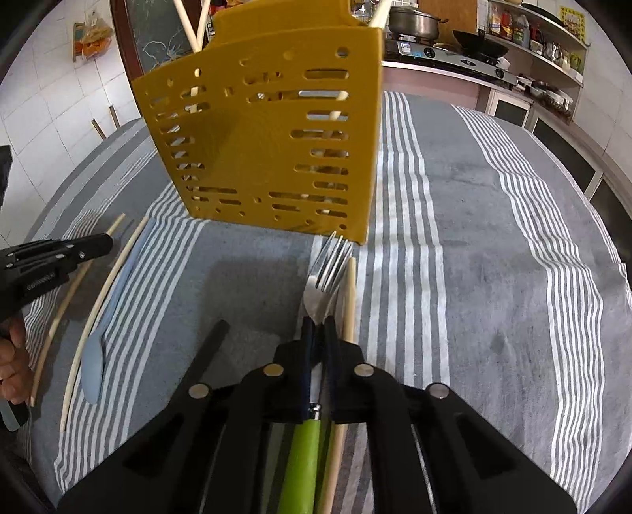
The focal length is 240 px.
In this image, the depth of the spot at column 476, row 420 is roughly 4.7 cm.
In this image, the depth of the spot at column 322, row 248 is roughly 15.7 cm.
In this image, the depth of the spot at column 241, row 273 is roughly 15.2 cm.
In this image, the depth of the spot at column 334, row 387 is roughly 7.1 cm.
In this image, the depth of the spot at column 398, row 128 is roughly 25.8 cm.
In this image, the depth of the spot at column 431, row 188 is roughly 18.7 cm.
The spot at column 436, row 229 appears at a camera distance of 16.0 cm.
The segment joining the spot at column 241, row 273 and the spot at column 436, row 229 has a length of 13.8 cm.
